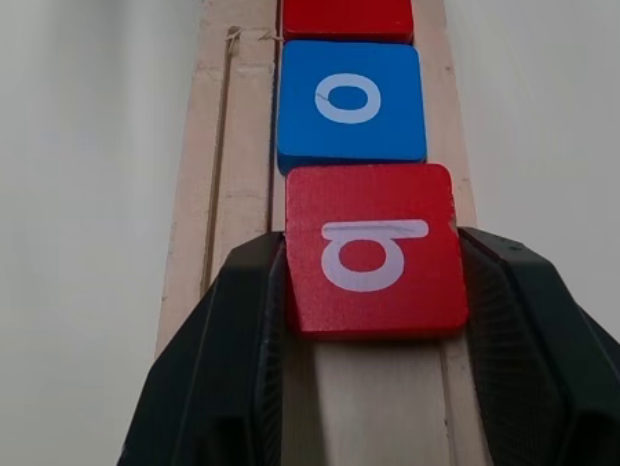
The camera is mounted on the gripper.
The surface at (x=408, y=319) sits 8.8 cm from the camera.
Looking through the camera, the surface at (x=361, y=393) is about 9.4 cm away.
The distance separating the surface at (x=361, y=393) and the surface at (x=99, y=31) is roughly 11.3 cm.
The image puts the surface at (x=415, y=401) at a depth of 9.3 cm.
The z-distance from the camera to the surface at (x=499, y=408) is 8.0 cm.
